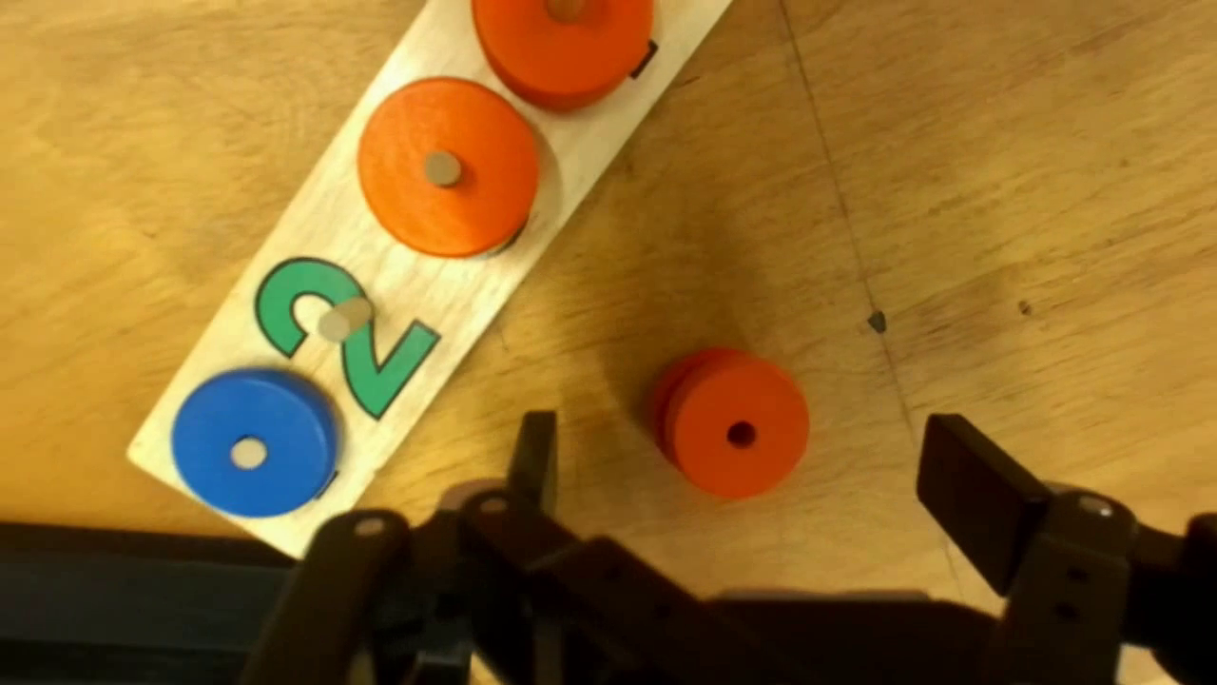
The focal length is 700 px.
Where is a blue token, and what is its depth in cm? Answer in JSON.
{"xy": [255, 426], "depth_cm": 16.4}
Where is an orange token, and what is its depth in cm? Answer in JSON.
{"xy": [450, 165], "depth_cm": 13.9}
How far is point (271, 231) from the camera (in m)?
0.176
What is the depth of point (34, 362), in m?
0.179
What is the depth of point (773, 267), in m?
0.187
